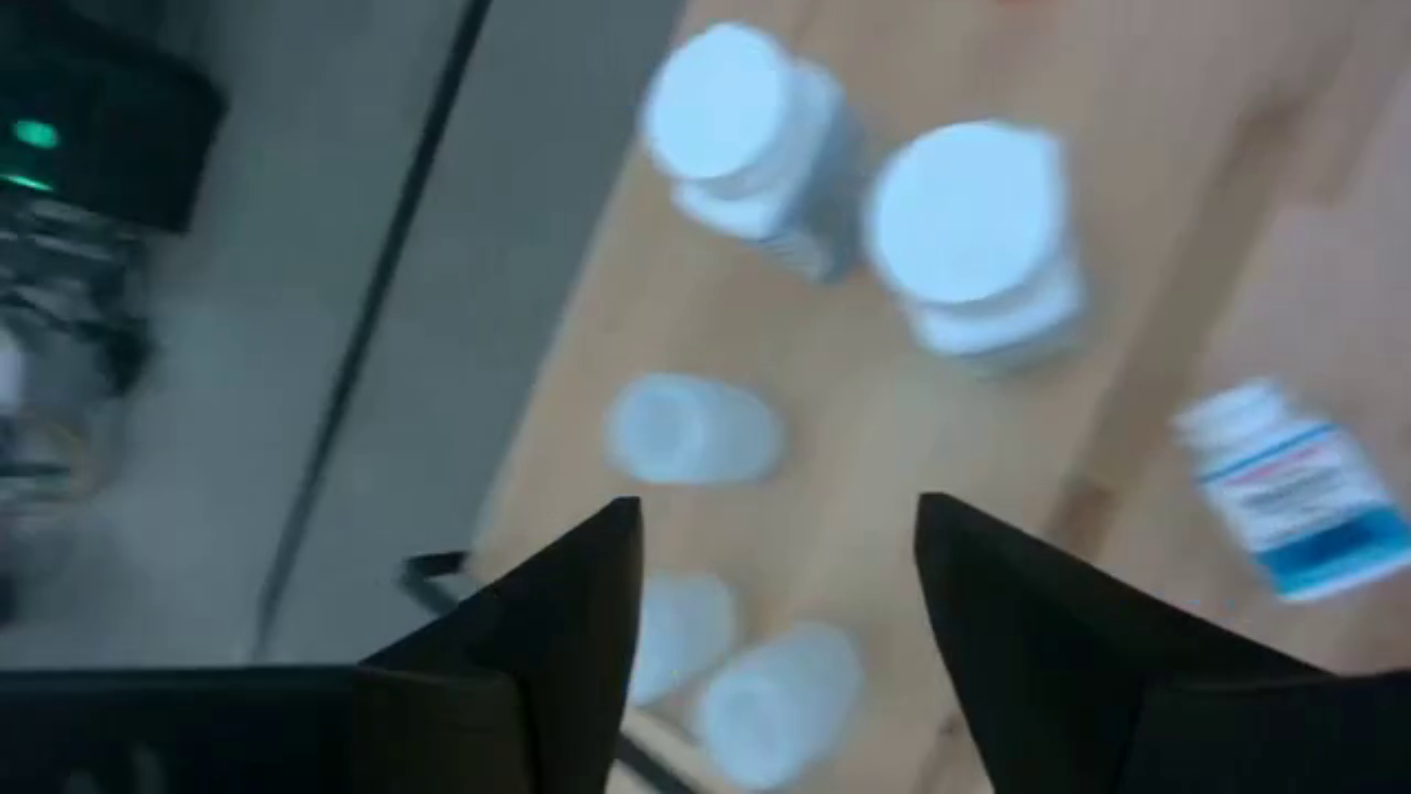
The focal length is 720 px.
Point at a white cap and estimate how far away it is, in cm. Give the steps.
Location: (966, 206)
Edge pixels: (867, 212), (1065, 212)
Size in the image = 1065 - 867 = 198 px
Physical size ≈ 3.9 cm
Depth = focal length × physical size / size in the image = 720 × 3.9 / 198 = 14.2 cm
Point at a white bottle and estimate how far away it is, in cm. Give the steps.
Location: (752, 133)
Edge pixels: (722, 233), (807, 62)
Size in the image = √((807 - 722)² + (233 - 62)²) = 191 px
Physical size ≈ 4.9 cm
Depth = focal length × physical size / size in the image = 720 × 4.9 / 191 = 18.5 cm
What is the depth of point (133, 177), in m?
1.970
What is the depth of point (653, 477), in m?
0.202
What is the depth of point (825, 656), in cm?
21.2
